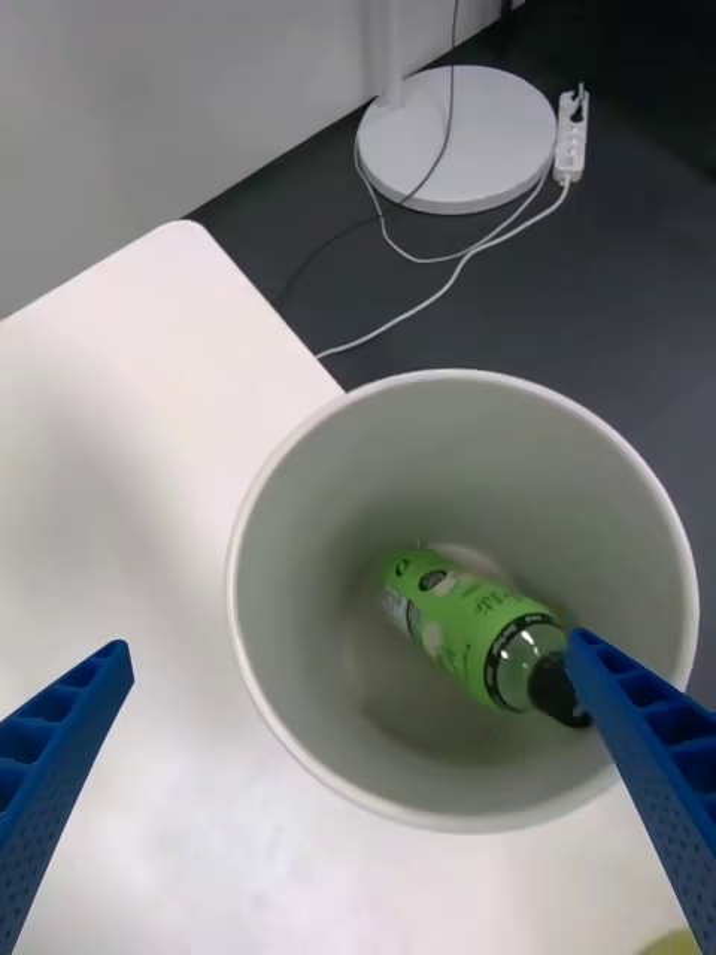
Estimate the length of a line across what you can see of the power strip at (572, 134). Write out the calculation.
Physical size ≈ 8.2 cm
Endpoints: (556, 133), (586, 136)
Apparent size = √((586 - 556)² + (136 - 133)²) = 30 px
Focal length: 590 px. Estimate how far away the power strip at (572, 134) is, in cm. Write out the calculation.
Distance = focal length × physical size / apparent size = 590 × 8.2 / 30 = 161.3 cm
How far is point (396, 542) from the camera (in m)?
0.459
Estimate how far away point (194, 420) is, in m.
0.584
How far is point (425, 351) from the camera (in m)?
1.441
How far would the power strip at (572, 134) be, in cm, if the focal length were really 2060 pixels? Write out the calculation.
Distance = focal length × physical size / apparent size = 2060 × 8.2 / 30 = 563.1 cm
